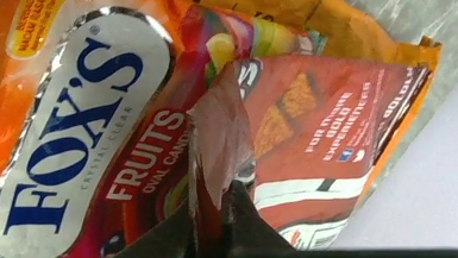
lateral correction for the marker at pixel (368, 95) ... Marker not visible.
distance from fingertips to the red packet at pixel (326, 144) (m) ... 0.09
